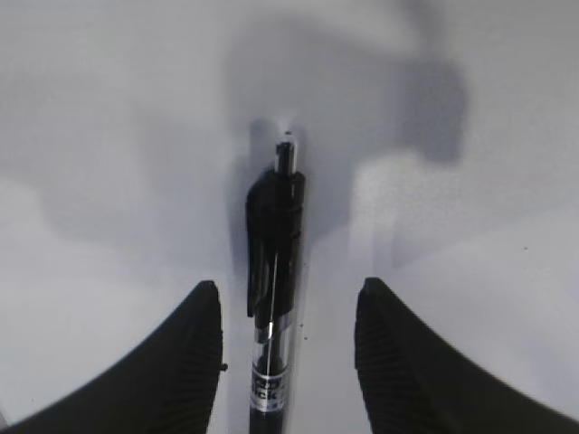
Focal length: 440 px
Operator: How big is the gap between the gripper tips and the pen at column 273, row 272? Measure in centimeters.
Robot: 0.8 cm
